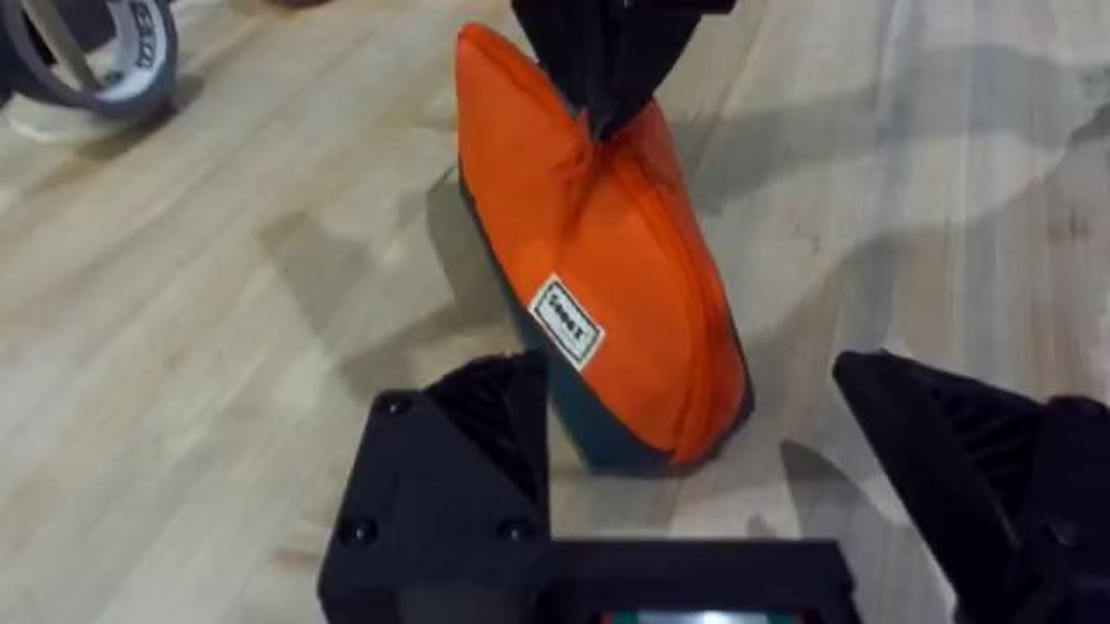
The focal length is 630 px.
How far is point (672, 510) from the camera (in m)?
0.245
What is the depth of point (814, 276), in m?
0.318
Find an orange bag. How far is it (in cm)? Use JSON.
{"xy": [576, 200], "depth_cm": 23.6}
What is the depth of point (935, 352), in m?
0.288
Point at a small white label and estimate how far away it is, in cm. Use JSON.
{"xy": [564, 319], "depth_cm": 24.9}
